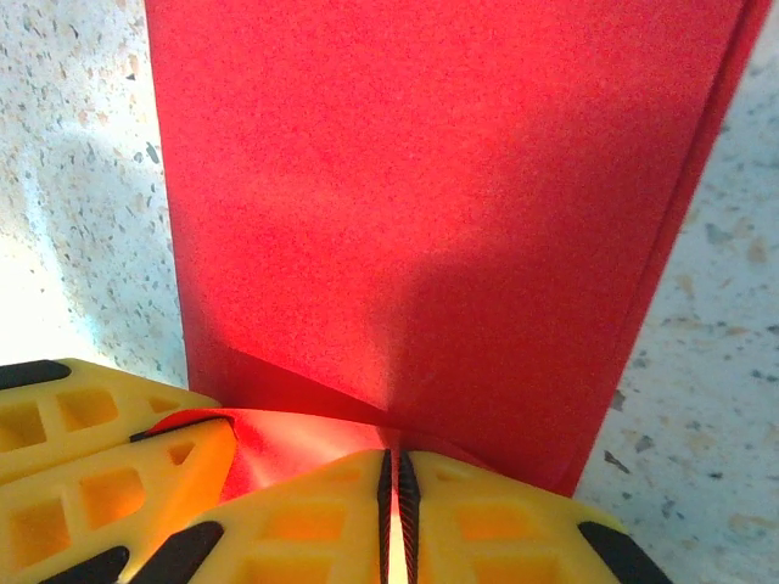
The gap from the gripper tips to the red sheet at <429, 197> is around 54 mm.
